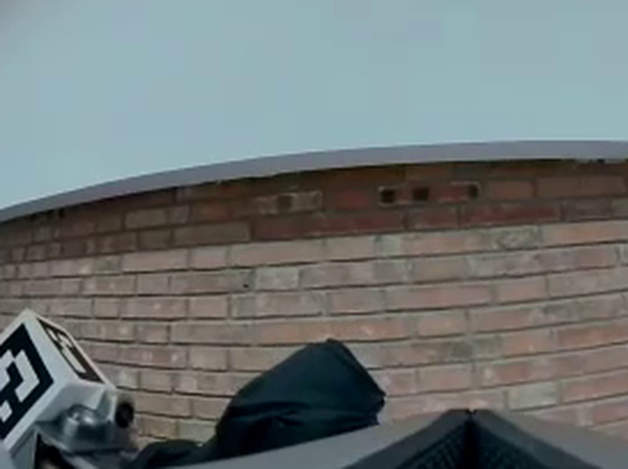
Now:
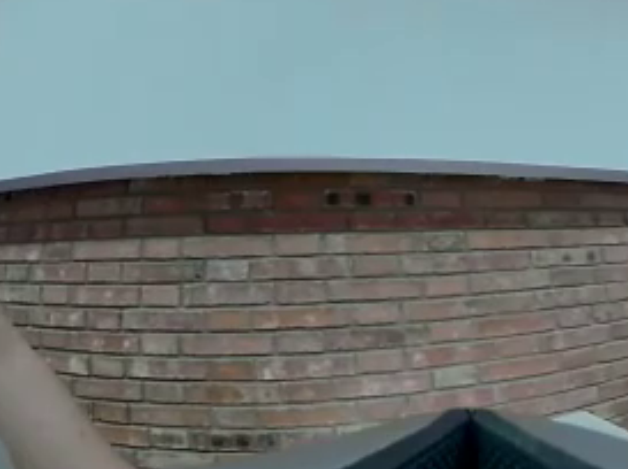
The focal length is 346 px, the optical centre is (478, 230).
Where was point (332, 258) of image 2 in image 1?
[389, 262]
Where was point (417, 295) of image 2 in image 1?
[486, 301]
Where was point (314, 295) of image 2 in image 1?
[370, 304]
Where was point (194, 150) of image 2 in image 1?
[235, 151]
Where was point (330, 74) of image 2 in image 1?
[375, 59]
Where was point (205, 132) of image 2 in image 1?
[246, 131]
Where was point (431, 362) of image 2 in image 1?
[504, 379]
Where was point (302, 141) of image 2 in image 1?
[349, 132]
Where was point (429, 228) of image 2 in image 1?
[497, 224]
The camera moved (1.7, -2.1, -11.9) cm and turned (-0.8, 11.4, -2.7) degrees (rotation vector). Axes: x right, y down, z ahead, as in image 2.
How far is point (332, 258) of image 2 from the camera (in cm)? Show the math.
Same point in image 1: (389, 262)
Lens distortion: too large to triangulate
Depth by eye ≈ 79.6 cm
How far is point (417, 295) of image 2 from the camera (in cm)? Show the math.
Same point in image 1: (486, 301)
Lens distortion: small
Corrected for the turn = (486, 301) rotated by (0.8, -11.4, 2.7) degrees = (413, 296)
Disparity in x = 413 − 417 = -4 px, too small to triangulate
Depth by eye ≈ 83.7 cm
